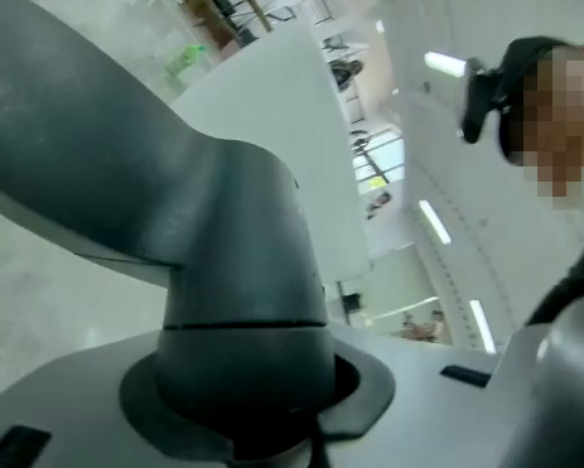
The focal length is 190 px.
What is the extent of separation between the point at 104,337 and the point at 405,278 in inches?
240.18

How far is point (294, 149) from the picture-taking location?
1.837ft

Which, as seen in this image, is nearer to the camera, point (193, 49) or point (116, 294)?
point (116, 294)

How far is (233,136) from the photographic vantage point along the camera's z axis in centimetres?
49.3

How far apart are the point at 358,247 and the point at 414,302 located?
4969mm

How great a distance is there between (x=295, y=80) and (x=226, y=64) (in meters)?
0.20

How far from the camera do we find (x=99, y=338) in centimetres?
22.9

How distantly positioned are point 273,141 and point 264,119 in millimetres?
74

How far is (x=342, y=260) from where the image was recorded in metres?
1.19

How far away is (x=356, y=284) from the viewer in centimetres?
552.4

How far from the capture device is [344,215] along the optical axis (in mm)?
846

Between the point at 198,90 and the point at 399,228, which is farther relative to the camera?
the point at 399,228

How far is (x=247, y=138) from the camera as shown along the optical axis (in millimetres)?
505

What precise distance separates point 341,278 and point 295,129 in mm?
1163

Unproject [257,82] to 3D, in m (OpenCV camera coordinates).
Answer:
(-0.070, -0.380, 0.394)

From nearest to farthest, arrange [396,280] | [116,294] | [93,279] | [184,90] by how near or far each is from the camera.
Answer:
[93,279] → [116,294] → [184,90] → [396,280]

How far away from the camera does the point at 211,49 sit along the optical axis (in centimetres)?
160.6

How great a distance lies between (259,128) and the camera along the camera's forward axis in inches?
19.17

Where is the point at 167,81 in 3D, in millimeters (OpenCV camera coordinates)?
(-602, -789, 669)

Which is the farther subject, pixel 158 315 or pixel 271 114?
pixel 271 114

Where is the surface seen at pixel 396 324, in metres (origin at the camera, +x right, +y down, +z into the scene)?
(2.789, 2.351, 4.642)

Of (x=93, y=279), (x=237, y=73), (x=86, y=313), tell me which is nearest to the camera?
(x=86, y=313)

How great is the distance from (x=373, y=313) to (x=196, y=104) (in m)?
5.78
